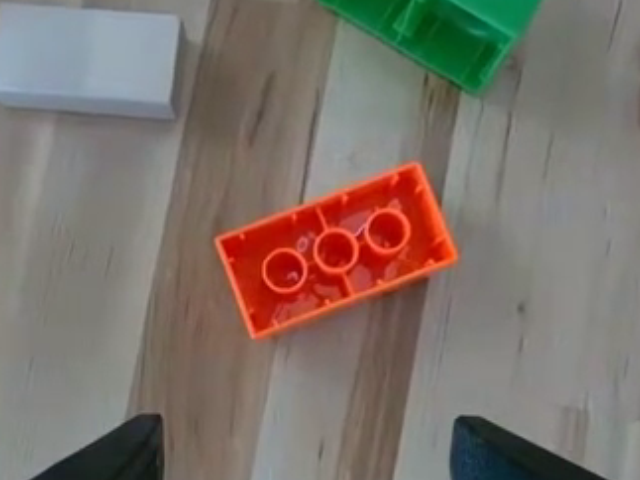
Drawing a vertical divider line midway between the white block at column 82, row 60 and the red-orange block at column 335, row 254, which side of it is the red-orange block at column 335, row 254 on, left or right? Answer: Right.
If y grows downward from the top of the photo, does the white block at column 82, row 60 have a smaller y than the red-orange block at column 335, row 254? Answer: Yes.
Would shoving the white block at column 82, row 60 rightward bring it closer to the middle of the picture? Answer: Yes.
